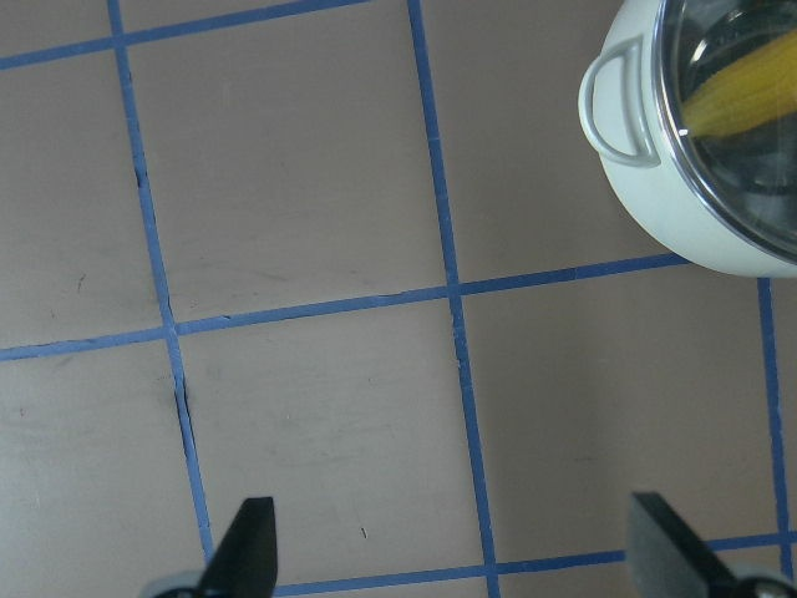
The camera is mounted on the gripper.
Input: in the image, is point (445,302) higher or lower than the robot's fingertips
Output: Higher.
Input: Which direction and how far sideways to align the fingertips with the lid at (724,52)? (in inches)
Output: Right 7.9in.
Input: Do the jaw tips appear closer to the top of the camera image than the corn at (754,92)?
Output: Nope.
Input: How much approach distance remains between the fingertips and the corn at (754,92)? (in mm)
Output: Roughly 211mm.
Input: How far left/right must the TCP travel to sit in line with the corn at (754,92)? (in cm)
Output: Right 20.5cm.
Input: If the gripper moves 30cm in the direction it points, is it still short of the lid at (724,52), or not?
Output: Nope.
